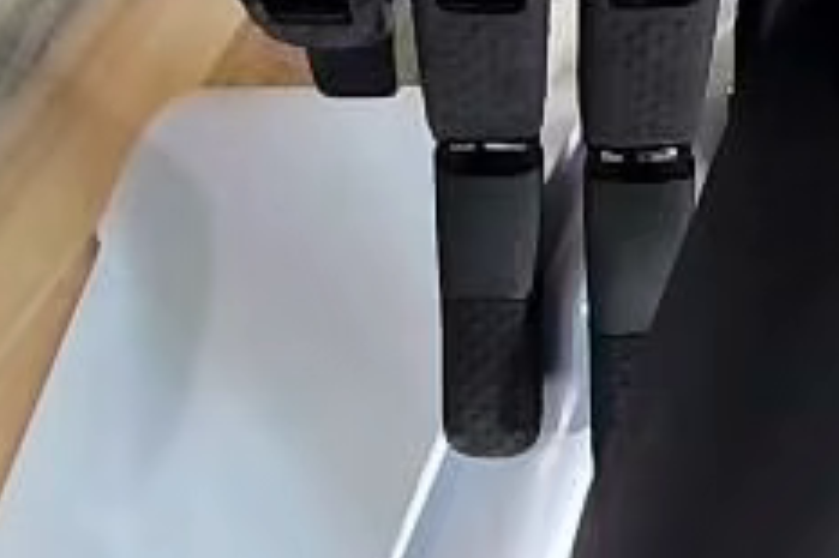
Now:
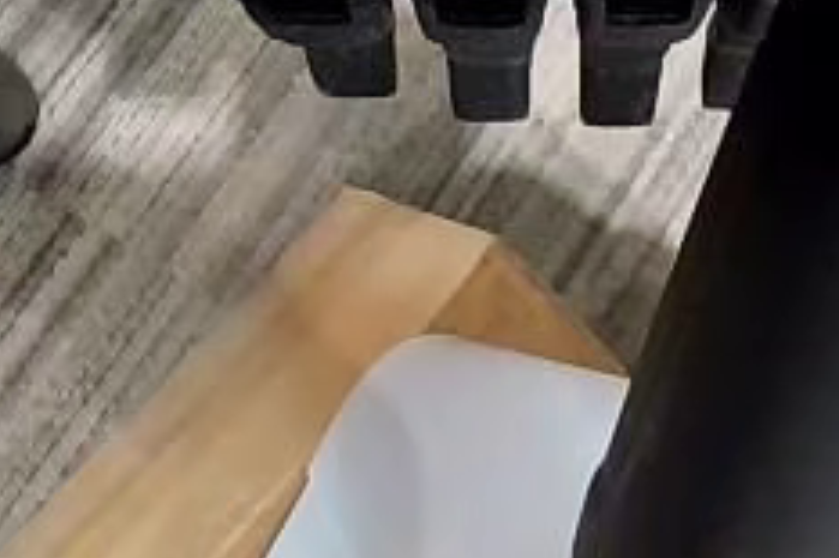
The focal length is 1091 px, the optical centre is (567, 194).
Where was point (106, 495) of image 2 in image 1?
out of view
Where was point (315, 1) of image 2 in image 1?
on the gripper
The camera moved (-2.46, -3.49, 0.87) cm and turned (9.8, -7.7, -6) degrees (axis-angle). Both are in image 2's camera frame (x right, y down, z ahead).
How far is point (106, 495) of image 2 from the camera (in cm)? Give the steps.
In image 1: out of view, so can't triangulate
Depth by eye: about 51.0 cm
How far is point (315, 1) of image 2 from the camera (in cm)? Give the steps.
In image 1: it moves with the camera, so can't triangulate
Depth by eye: about 13.5 cm
